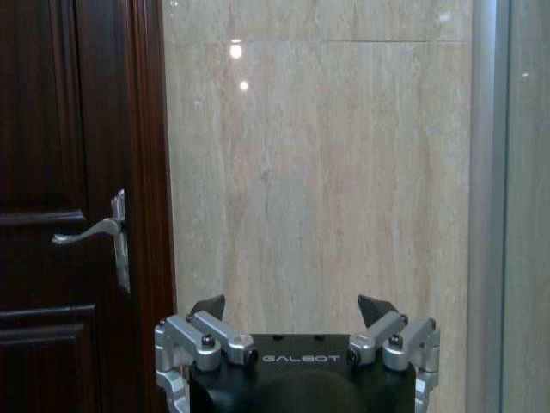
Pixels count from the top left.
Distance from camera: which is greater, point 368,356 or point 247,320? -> point 247,320
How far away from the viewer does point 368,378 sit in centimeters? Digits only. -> 12.1
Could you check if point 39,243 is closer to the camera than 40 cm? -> no
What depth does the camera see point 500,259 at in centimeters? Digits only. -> 45.7
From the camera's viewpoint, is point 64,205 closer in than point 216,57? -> no
